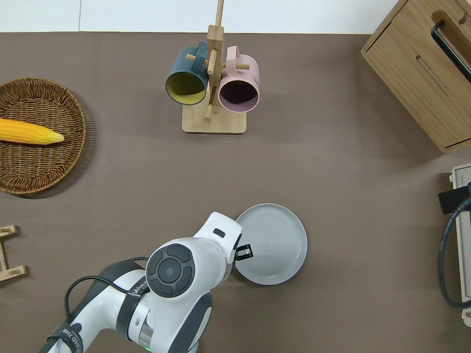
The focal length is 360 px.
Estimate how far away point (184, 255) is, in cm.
48.4
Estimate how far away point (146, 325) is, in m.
0.50
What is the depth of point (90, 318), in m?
0.50
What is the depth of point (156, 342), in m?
0.50
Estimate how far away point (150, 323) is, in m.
0.50
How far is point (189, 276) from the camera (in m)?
0.47
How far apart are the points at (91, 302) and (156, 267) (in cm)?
12.0
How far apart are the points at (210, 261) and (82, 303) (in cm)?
19.2
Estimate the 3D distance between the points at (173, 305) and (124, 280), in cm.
10.3
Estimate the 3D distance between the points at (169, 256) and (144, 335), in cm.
12.2
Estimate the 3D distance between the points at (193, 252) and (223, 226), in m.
0.14
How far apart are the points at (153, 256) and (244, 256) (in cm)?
28.0
